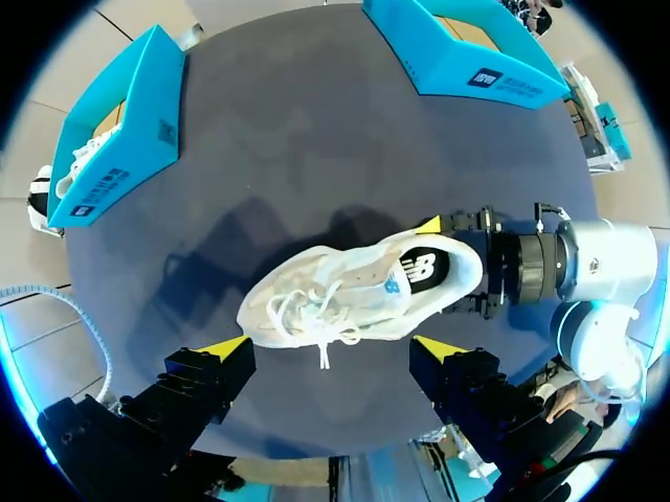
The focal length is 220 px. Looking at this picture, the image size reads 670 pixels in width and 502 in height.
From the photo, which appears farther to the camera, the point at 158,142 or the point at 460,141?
the point at 460,141

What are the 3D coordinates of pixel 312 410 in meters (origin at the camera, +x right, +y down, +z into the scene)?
(-0.036, 0.270, 0.317)

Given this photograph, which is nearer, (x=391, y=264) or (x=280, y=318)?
(x=391, y=264)

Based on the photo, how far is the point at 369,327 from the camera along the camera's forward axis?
20.9cm

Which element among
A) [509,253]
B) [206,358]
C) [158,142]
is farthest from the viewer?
[158,142]

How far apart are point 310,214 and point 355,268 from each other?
11.2 cm

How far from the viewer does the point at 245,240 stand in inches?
11.43

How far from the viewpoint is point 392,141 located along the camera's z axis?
0.280m

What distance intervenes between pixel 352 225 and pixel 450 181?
0.549ft

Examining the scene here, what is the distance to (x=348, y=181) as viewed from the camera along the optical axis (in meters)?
0.285

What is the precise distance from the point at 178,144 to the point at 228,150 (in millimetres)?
111

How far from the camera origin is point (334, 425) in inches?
12.66

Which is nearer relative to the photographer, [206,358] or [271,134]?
[206,358]

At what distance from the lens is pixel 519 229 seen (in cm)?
29.4

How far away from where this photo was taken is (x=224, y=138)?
0.275m

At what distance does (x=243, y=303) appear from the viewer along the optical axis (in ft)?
0.809

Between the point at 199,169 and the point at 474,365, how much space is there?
1.249 ft

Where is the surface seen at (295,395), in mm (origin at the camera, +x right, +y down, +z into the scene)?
(-62, 234, 314)

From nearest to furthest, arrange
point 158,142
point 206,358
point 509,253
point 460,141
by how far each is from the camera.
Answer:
point 206,358 → point 509,253 → point 158,142 → point 460,141

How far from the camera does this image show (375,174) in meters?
0.284

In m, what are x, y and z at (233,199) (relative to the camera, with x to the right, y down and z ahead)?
(-0.140, -0.081, 0.285)

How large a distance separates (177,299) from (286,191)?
252mm

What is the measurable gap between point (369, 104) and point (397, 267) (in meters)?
0.248
